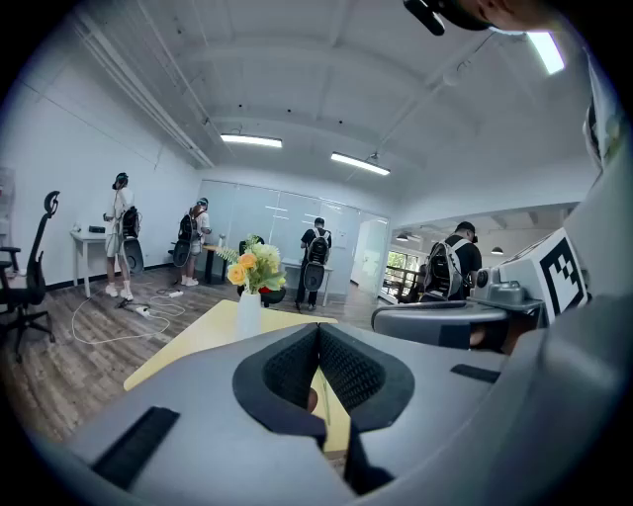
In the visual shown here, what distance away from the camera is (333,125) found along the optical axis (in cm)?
283.3

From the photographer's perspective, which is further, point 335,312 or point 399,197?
point 399,197

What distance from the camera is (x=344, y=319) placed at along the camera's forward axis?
2.525 meters

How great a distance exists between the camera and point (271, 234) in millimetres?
3789

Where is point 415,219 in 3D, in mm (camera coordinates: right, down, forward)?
(2621, -771, 3466)

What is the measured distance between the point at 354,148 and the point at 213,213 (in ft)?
13.282

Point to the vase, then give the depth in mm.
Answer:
(247, 311), 365 mm

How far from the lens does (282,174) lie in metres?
3.853

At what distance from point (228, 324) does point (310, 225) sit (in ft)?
11.717

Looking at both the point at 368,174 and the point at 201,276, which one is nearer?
the point at 201,276

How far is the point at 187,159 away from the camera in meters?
2.756

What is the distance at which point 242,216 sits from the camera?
3660 mm

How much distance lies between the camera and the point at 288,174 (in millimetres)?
3877

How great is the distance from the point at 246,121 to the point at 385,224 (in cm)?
473.3

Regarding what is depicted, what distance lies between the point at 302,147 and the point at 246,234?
279.4 centimetres

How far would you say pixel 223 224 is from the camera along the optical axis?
3.536 meters

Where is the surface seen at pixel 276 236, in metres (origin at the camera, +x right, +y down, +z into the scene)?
(-1.021, -0.328, 3.813)
